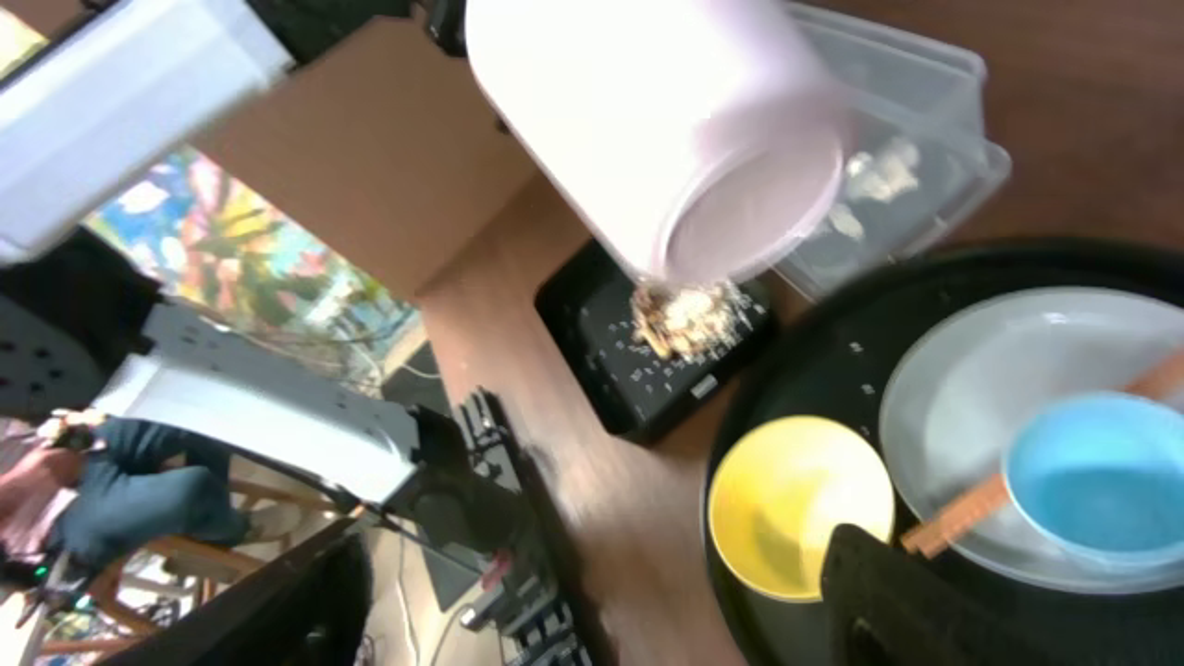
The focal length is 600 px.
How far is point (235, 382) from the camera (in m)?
0.376
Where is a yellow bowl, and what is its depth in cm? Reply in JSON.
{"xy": [800, 483], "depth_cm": 42.8}
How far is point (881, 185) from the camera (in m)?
0.527
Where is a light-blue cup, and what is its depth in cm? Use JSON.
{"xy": [1096, 456], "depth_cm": 29.8}
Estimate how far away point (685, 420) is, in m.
0.536
